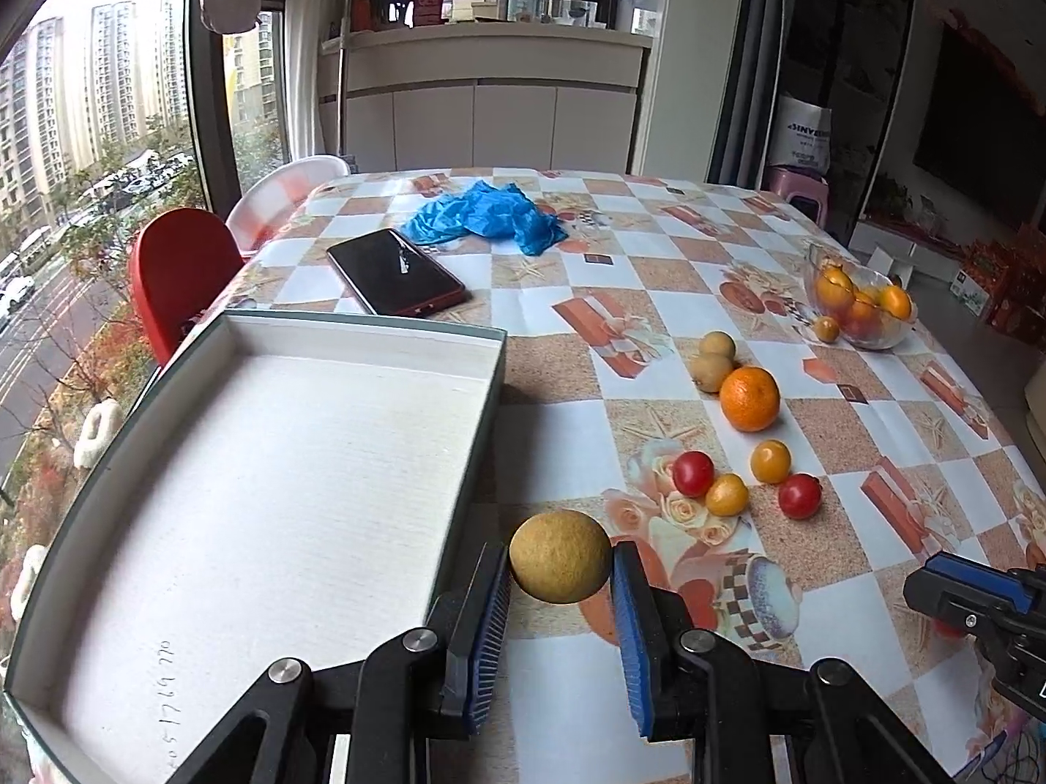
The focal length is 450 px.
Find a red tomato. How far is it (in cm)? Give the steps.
Position in the image: (692, 471)
Edges: (693, 451), (693, 496)
Span in the image = 496 - 451 = 45 px
Actual span: about 2.2 cm
Depth = focal length * actual span / span in the image = 450 * 2.2 / 45 = 22.0 cm
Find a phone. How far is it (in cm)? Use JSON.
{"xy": [391, 277], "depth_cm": 32.7}
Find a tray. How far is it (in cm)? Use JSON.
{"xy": [277, 498], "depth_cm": 19.0}
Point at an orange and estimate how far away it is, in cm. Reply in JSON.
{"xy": [749, 392], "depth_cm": 23.7}
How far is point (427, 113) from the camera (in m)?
1.218
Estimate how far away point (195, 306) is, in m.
0.677
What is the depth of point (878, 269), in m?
1.924
